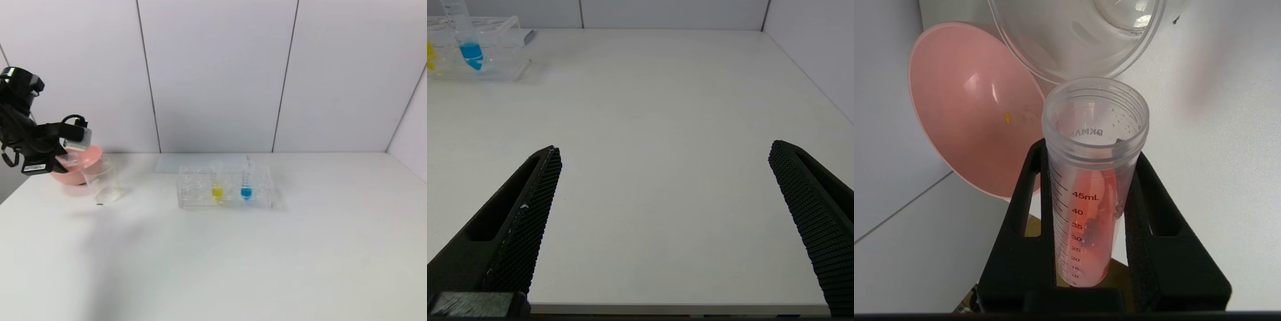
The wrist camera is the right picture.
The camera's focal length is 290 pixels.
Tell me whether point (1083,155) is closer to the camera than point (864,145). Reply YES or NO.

YES.

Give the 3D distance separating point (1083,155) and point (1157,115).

Approx. 0.168 metres.

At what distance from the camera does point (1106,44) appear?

Approx. 0.223 metres.

